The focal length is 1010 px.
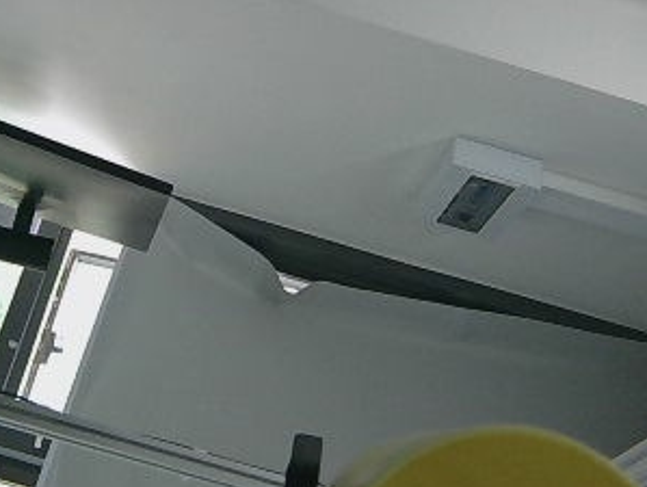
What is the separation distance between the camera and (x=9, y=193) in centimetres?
117.8

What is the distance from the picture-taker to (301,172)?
2.893 m

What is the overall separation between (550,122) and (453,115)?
232 millimetres

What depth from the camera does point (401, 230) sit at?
10.096 ft

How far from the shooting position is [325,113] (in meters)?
2.657

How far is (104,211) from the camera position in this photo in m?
1.114

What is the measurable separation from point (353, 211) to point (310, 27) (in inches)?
30.33

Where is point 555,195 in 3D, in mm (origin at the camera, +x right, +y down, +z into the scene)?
(599, -128, 2744)

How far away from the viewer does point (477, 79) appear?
2471mm

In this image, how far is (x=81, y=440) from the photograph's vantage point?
4.365 feet

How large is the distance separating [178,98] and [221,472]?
150.4 centimetres

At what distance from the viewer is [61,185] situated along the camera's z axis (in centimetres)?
104.8

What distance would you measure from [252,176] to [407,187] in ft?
1.471

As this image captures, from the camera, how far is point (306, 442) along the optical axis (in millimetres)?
322

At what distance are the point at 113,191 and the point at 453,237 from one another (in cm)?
214.7

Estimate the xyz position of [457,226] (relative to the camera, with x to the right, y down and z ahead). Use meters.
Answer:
(0.366, -0.050, 2.873)

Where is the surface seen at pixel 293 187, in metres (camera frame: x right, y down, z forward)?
(-0.089, -0.165, 2.972)

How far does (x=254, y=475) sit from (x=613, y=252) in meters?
1.881
